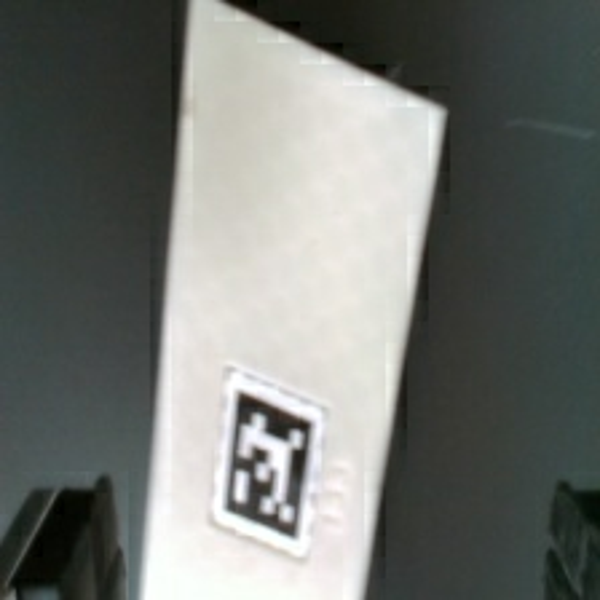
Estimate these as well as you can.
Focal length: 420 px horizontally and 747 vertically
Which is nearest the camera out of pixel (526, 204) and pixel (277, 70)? pixel (277, 70)
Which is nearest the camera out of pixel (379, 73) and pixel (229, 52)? pixel (229, 52)
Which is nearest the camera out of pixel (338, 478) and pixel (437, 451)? pixel (338, 478)
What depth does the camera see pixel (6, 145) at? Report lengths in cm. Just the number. 13.1
